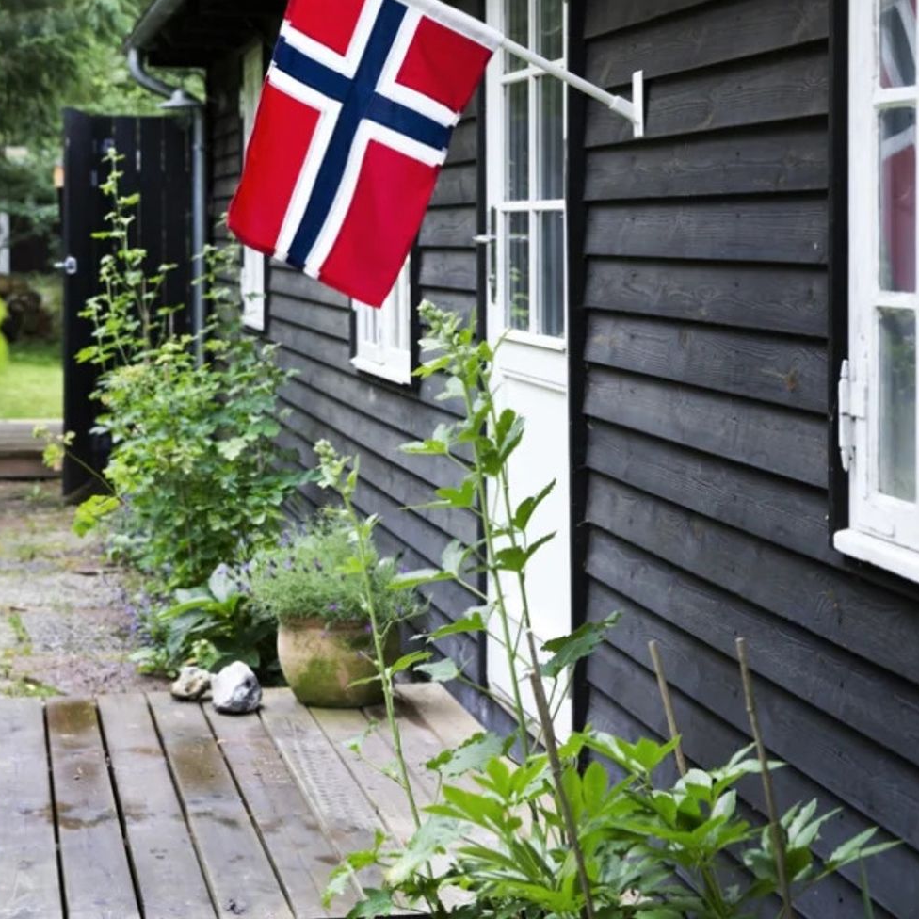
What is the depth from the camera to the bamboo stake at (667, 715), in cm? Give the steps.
Edge pixels: (651, 640), (684, 775)
Actual size across the view ~ 23.5 cm
Size in the image = sqrt((684 - 651)**2 + (775 - 640)**2) = 139 px
Focal length ~ 1800 px
Distance = focal length * actual size / size in the image = 1800 * 23.5 / 139 = 304.3 cm
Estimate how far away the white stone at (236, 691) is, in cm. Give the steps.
Edge pixels: (237, 660), (236, 714)
Actual size across the view ~ 15.9 cm
Size in the image = sqrt((237 - 236)**2 + (714 - 660)**2) = 54 px
Distance = focal length * actual size / size in the image = 1800 * 15.9 / 54 = 530.0 cm
